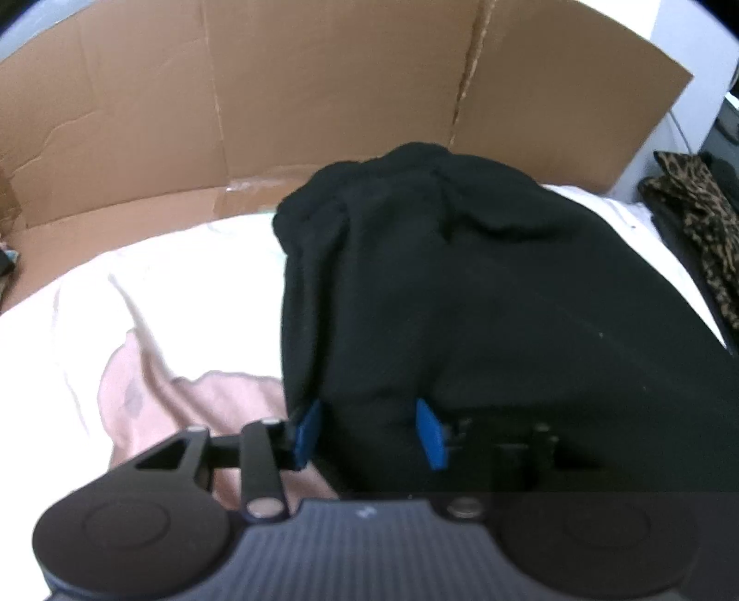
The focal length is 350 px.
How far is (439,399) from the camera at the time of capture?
5.65 inches

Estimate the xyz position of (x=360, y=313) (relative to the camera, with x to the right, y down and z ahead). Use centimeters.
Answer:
(-0.7, -0.3, 15.6)

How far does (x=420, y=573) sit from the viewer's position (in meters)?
0.040

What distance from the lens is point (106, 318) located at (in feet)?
0.530

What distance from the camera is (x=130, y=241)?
23.4cm

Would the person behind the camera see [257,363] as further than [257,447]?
Yes

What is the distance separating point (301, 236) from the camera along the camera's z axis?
0.173 meters

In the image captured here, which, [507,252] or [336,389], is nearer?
[336,389]

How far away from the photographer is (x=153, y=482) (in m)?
0.058

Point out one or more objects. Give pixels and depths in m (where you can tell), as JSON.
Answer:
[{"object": "white sheet", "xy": [153, 287], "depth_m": 0.179}, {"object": "black garment", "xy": [485, 296]}, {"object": "pale pink cloth", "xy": [194, 398], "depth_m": 0.146}]

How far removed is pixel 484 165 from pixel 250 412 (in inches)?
8.52

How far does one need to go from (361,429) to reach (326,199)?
0.125 m

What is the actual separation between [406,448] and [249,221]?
18.1 cm

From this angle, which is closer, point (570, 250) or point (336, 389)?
point (336, 389)

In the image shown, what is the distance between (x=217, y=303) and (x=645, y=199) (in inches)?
18.73

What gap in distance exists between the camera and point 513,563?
4.0 centimetres

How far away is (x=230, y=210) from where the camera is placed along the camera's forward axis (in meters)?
0.261

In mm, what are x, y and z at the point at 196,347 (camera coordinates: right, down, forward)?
(-95, 15, 162)
